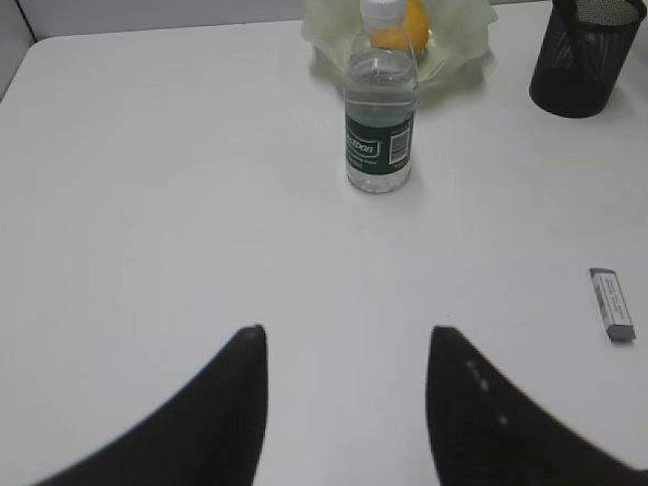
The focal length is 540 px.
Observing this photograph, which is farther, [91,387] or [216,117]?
[216,117]

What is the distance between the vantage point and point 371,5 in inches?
14.24

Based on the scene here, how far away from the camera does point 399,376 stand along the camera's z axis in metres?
0.369

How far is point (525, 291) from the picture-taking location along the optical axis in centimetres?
40.9

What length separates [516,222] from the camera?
0.452 meters

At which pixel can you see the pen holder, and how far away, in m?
[585, 50], 0.483 m

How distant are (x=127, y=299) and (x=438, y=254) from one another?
0.246m

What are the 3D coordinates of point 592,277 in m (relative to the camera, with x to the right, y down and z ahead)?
(0.206, 0.026, 0.412)

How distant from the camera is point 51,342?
396 millimetres

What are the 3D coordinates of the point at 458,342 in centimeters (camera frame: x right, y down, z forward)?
(2.7, 2.0, 10.8)

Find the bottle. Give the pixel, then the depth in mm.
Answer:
[380,110], 410 mm

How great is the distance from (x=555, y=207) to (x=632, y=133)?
13.8 cm

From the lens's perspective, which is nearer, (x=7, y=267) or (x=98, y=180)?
(x=7, y=267)

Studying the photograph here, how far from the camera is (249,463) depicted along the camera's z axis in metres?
0.104

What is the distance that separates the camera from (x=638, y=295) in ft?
1.321

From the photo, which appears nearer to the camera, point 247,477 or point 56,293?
point 247,477

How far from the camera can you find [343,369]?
37.4cm

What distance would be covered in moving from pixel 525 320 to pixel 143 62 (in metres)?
0.505

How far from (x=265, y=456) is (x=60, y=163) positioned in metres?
0.350
